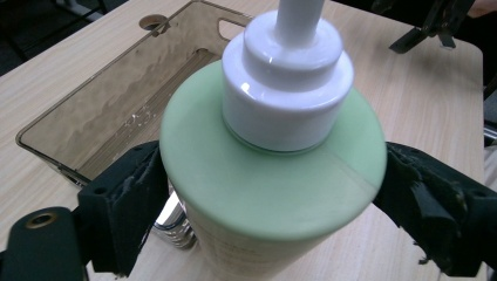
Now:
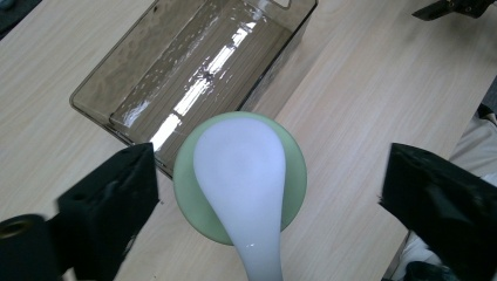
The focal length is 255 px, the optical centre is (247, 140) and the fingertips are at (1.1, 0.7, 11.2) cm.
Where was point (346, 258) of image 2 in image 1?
out of view
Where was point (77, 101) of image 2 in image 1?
[29, 140]
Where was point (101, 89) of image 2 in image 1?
[65, 132]
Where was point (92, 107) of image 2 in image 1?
[49, 153]
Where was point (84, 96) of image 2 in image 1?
[40, 136]
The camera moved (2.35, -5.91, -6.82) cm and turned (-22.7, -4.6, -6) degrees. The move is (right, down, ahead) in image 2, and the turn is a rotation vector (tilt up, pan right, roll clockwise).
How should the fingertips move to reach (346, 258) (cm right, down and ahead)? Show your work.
Same point in image 1: out of view, so can't triangulate
Depth ≈ 31.2 cm
Right of the camera ≈ 12.3 cm
Down from the camera ≈ 14.6 cm
Offset = (right, down, depth) - fingertips = (12.3, 14.6, 31.2) - (1.1, 0.7, 11.2) = (11.2, 13.9, 20.0) cm
If I closed now, would that point be between the fingertips? no
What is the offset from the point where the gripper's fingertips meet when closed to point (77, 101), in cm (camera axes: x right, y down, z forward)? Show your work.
Same point in image 1: (29, 140)
Lens distortion: small
With the camera's turn undone = (29, 140) rotated by (22.7, 4.6, 6) degrees = (50, 13)
Shift in y = 13 - 101 = -88 px
Pixels from centre = 13 - 140 = -127 px
Depth = (focal length * move down - pixels from centre * move ahead) / shift = (255 * (-5.91) - (-127) * (-6.82)) / (-88) = (-1507.05 - 866.14) / (-88) = -2373.19 / (-88) = 27.0 cm
Right of the camera ≈ -18.2 cm
Down from the camera ≈ -4.2 cm
Offset = (right, down, depth) - fingertips = (-18.2, -4.2, 27.0) - (1.1, 0.7, 11.2) = (-19.3, -4.9, 15.8) cm
If I closed now, would that point be between the fingertips? no
